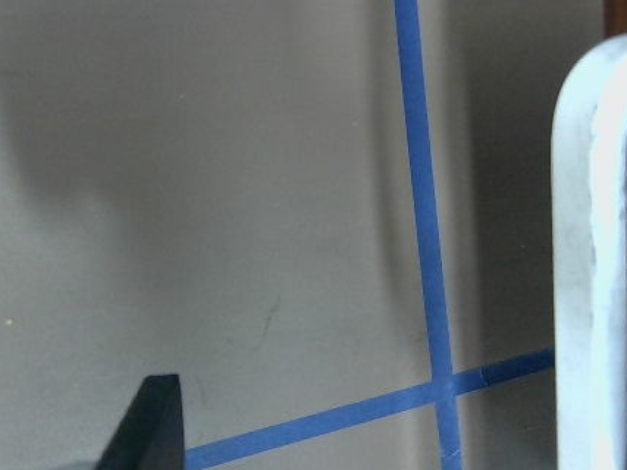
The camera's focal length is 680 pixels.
1. To center the gripper on the bent metal handle at (592, 257), go left or right? Format: JSON
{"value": "right"}
2. Can you tell how far the bent metal handle at (592, 257) is from the camera in mm? Format: JSON
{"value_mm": 129}
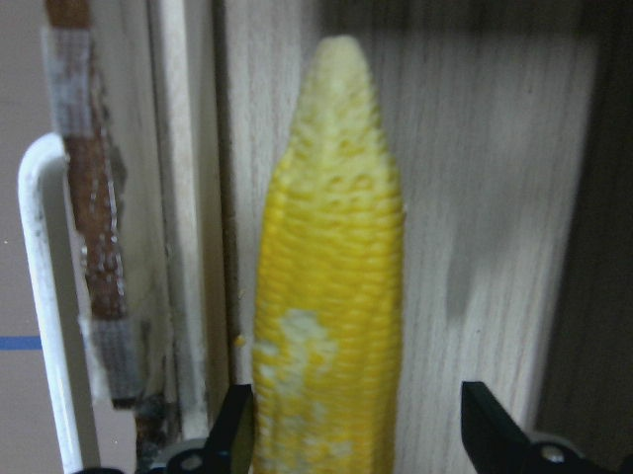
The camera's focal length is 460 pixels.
3. Can you tell how far the corn at (331, 297) is from the camera in mm? Format: JSON
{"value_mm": 122}
